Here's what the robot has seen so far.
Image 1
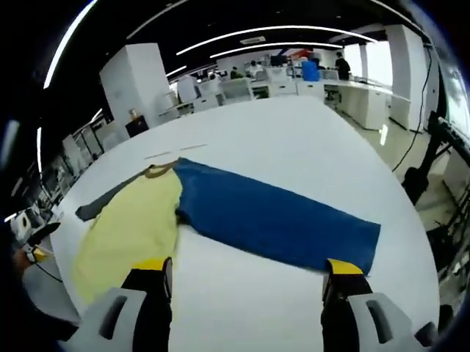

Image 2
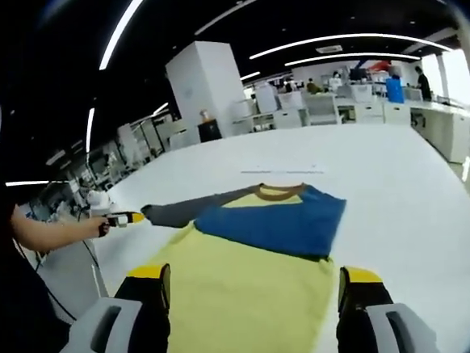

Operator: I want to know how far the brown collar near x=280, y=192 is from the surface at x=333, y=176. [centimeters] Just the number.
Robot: 15.0
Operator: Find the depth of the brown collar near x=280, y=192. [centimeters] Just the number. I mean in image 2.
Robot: 40.4
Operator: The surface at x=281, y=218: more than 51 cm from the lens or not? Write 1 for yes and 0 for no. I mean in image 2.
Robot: 0
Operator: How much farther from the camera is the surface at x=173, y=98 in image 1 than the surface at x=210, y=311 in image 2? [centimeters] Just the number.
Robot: 200.1
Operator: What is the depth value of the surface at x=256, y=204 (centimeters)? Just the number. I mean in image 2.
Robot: 38.5
